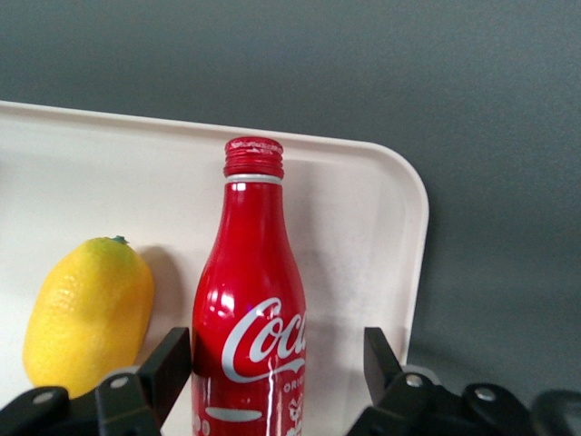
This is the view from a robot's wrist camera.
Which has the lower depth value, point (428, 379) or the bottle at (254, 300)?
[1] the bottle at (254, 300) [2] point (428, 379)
2
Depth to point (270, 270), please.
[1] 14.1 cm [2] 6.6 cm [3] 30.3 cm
1
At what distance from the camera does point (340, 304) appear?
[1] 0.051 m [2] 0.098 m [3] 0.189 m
3
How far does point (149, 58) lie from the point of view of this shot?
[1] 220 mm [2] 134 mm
1
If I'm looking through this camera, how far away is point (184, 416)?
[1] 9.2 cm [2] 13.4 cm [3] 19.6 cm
3
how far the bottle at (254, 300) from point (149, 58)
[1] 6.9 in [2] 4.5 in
1
